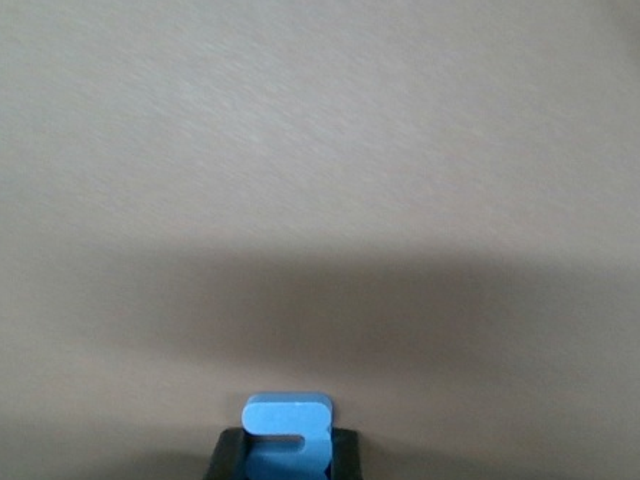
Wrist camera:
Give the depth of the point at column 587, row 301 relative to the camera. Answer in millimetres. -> It's roughly 150 millimetres from the lens.
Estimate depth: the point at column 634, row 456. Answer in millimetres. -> About 153 millimetres.
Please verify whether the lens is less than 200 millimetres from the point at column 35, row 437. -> Yes.
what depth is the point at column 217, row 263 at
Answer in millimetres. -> The point at column 217, row 263 sits about 153 millimetres away.
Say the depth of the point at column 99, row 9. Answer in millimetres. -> Roughly 149 millimetres.
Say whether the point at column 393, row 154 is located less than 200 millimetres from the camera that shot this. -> Yes.
